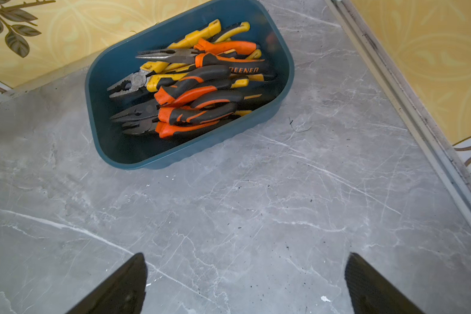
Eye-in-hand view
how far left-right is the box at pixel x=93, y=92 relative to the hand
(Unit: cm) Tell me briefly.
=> Should be 19.0 centimetres left.
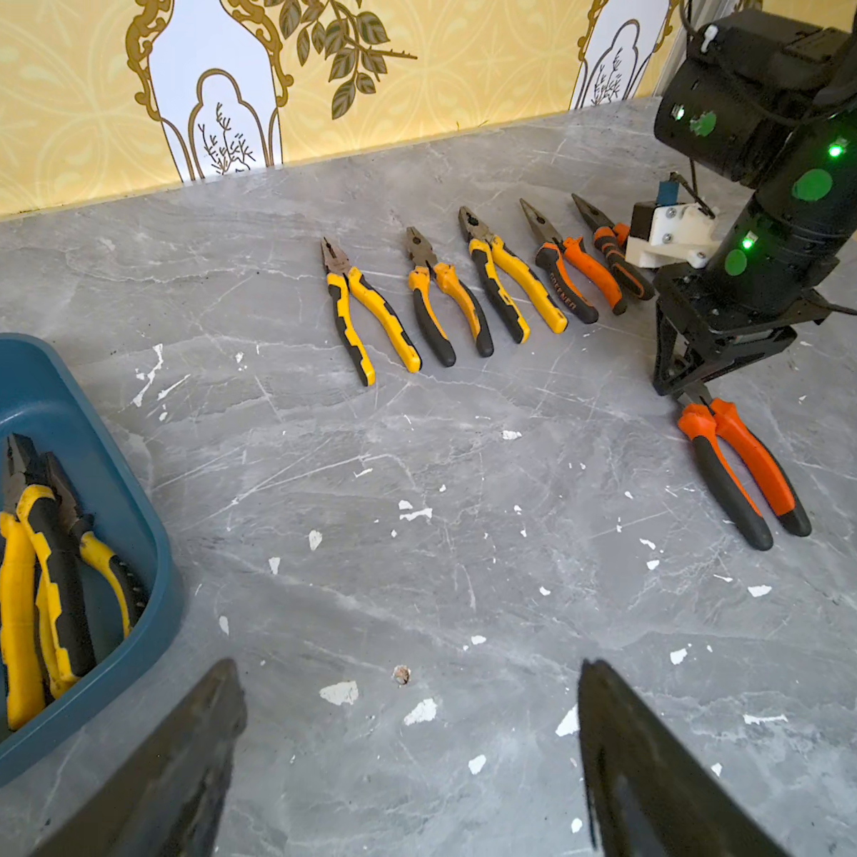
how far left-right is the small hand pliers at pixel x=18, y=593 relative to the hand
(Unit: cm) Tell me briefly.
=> Should be 22.7 centimetres left.
